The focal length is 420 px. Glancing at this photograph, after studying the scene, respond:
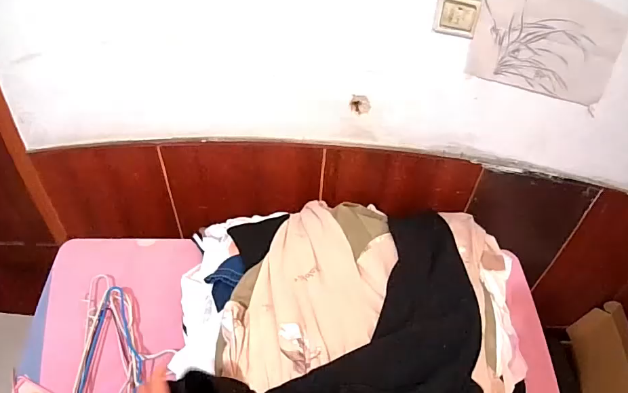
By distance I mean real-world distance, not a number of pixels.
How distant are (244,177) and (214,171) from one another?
77 millimetres

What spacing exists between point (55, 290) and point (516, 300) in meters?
1.09

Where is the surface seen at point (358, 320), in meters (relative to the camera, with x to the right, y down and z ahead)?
(0.066, 0.180, 0.591)

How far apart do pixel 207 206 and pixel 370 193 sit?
0.43 meters

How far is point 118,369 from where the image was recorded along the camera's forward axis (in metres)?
0.70

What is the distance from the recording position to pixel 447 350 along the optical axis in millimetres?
554

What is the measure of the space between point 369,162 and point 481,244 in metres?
0.33

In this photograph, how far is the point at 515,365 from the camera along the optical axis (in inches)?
26.74

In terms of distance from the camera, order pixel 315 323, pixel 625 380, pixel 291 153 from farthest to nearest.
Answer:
pixel 625 380, pixel 291 153, pixel 315 323

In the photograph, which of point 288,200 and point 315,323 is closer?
point 315,323

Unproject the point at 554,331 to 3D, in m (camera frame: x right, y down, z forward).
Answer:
(1.052, 0.526, 1.522)

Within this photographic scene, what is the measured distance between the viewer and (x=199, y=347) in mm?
677

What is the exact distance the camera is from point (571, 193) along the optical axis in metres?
1.02

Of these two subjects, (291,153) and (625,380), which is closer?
(291,153)

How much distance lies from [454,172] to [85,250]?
96.0 cm

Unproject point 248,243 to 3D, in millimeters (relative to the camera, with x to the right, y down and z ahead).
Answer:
(-121, 86, 769)

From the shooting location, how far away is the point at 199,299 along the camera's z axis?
0.76 metres

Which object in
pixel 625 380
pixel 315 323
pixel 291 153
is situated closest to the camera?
pixel 315 323

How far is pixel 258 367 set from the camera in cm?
55.1

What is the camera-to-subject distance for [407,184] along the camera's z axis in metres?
1.05

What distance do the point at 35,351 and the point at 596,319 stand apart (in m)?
1.95

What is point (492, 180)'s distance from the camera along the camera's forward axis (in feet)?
3.39
